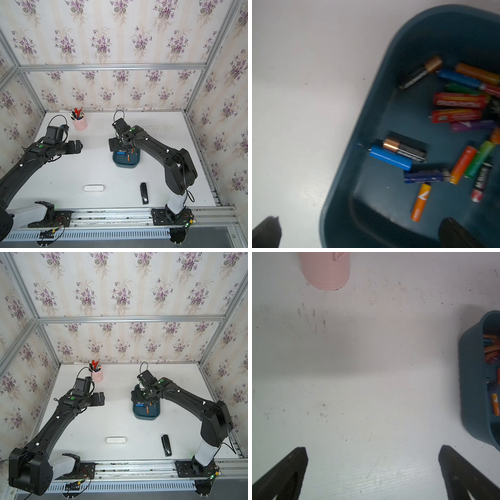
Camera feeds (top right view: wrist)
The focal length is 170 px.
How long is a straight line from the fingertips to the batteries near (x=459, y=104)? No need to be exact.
around 0.16m
